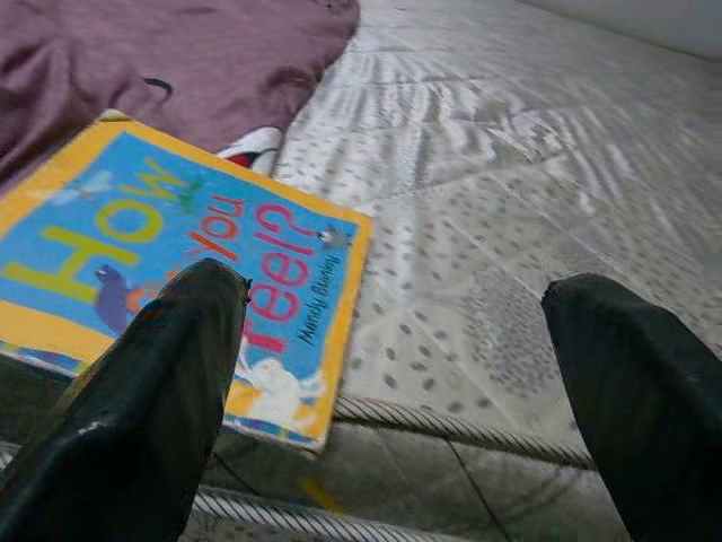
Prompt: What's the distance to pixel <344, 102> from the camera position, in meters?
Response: 0.496 m

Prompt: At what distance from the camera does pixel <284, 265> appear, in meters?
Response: 0.271 m

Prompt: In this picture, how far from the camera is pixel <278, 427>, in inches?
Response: 8.1 in

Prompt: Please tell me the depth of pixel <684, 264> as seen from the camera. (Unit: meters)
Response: 0.423 m

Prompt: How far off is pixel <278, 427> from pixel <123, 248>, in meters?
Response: 0.123 m

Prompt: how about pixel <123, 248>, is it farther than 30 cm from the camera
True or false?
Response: false

